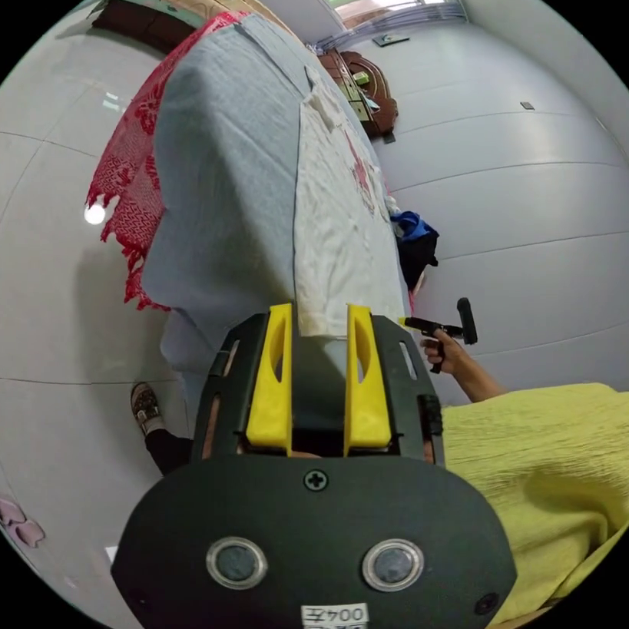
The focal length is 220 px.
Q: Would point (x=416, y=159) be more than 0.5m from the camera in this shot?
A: yes
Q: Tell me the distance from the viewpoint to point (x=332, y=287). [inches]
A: That's 9.5in.
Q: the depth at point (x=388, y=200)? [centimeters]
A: 83.9cm or so.
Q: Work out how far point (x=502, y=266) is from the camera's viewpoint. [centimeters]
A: That's 89.2cm.
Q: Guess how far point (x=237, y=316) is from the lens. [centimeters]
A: The camera is 21.5cm from point (x=237, y=316).
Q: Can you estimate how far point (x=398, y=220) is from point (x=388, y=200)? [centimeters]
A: Best guess: 9.6cm.
